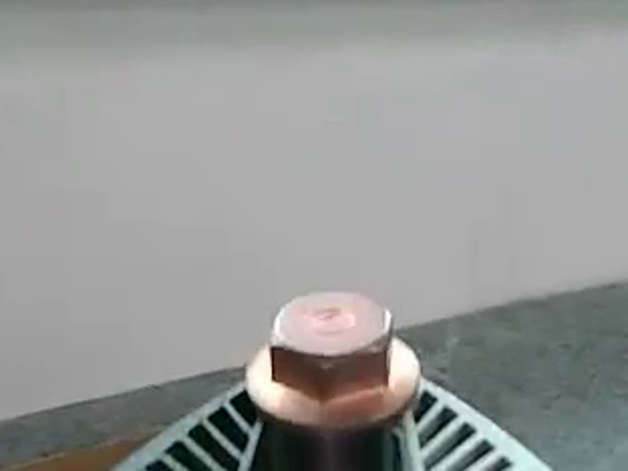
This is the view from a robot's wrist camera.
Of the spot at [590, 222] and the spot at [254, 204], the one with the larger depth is the spot at [590, 222].
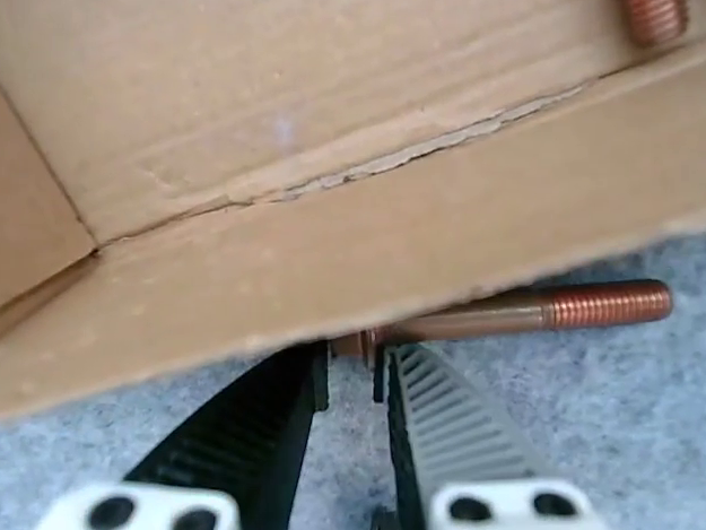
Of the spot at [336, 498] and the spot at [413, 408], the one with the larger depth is the spot at [336, 498].
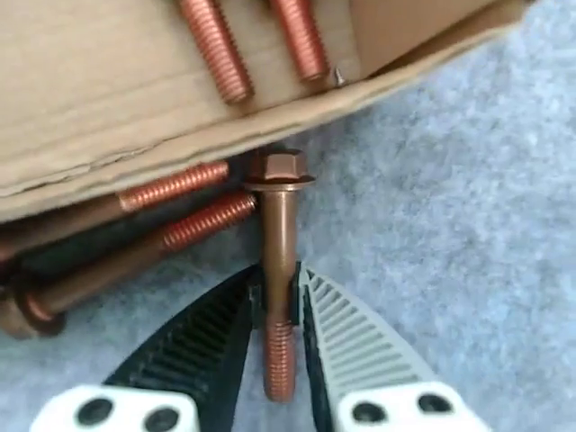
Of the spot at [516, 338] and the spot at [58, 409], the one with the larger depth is the spot at [516, 338].
